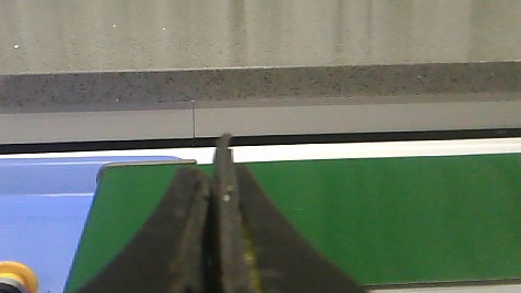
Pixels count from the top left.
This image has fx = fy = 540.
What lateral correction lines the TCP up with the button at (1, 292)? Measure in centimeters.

left 13.1

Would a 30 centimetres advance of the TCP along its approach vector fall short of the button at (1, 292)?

no

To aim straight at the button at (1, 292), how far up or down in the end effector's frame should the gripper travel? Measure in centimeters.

down 18.0

